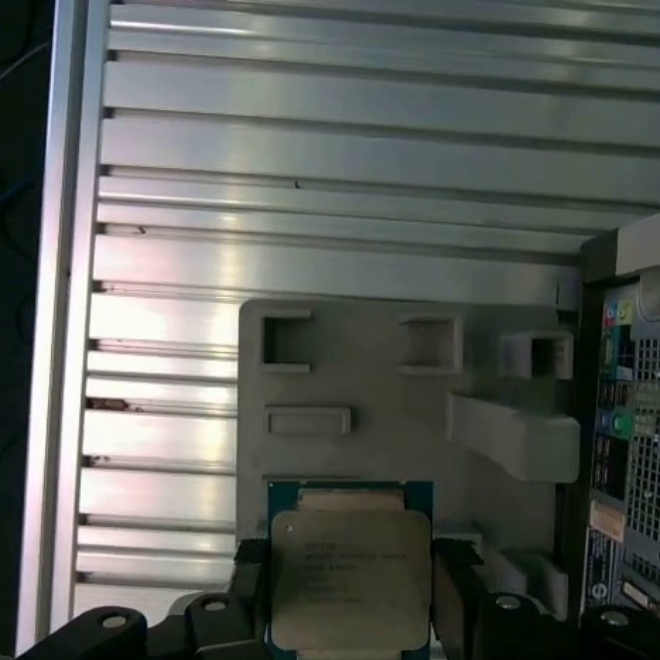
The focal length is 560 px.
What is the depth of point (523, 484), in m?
0.38
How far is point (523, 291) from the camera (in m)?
0.39
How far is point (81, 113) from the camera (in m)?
0.38
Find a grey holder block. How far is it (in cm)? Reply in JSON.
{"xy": [536, 445], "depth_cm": 24.0}
